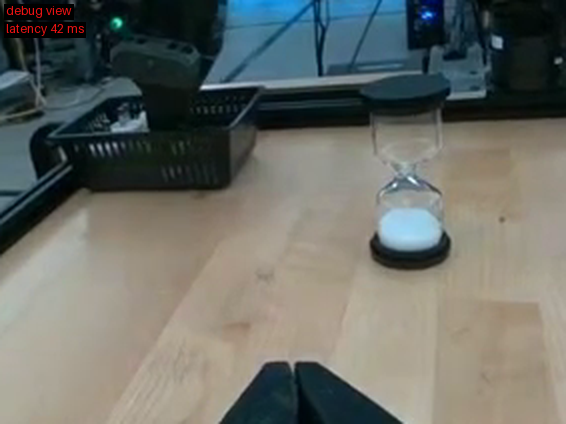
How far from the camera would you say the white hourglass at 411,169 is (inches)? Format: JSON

{"answer_in": 14.6}

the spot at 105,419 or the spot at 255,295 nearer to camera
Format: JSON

{"answer": "spot at 105,419"}

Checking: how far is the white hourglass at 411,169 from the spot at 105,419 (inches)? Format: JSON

{"answer_in": 8.3}

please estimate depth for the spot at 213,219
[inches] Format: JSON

{"answer_in": 18.2}

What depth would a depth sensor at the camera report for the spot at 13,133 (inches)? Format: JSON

{"answer_in": 146.5}

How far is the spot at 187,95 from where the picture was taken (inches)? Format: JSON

{"answer_in": 19.3}

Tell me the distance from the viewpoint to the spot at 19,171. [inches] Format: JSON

{"answer_in": 121.8}

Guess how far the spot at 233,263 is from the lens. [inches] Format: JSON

{"answer_in": 15.8}

